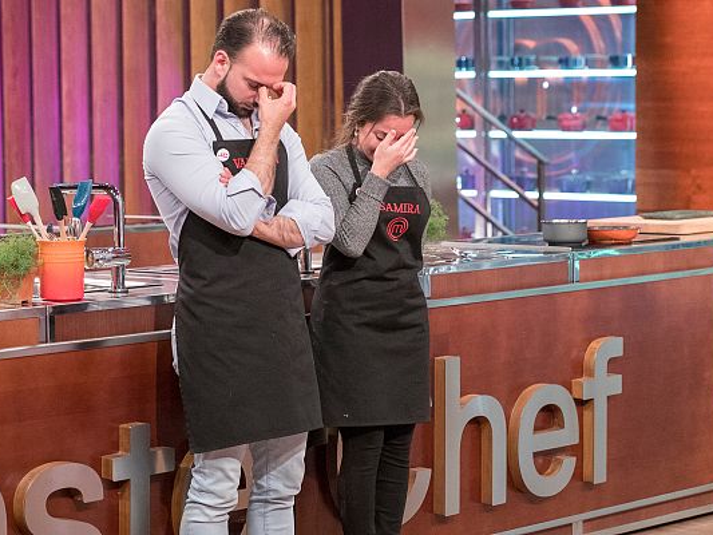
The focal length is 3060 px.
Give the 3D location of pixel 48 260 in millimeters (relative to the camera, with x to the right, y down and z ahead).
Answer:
(-664, -16, 6619)

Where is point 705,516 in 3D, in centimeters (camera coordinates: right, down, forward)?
(109, 78, 953)

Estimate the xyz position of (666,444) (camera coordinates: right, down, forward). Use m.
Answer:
(0.94, 0.54, 9.28)

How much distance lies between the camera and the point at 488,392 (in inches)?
329

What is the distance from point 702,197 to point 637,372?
768 cm

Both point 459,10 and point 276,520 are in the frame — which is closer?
point 276,520

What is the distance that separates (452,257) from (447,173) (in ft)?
17.1

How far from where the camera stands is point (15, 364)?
6.34 m

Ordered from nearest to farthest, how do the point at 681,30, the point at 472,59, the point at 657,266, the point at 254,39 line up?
the point at 254,39
the point at 657,266
the point at 681,30
the point at 472,59

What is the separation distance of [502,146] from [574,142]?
0.78 m

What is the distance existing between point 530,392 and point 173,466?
1.79m

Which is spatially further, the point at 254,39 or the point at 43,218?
the point at 43,218

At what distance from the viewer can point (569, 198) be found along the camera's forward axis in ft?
72.3

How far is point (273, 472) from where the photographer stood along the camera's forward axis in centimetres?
658

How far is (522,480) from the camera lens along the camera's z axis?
840 centimetres

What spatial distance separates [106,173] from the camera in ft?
40.9

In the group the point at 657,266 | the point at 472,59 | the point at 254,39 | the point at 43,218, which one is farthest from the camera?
the point at 472,59

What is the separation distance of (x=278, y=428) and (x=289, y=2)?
22.4 feet

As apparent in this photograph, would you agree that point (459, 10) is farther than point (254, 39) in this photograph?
Yes

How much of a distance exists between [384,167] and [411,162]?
16.8 inches

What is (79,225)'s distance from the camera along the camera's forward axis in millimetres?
6807

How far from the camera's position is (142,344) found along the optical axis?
6.82 meters

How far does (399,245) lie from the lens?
724cm
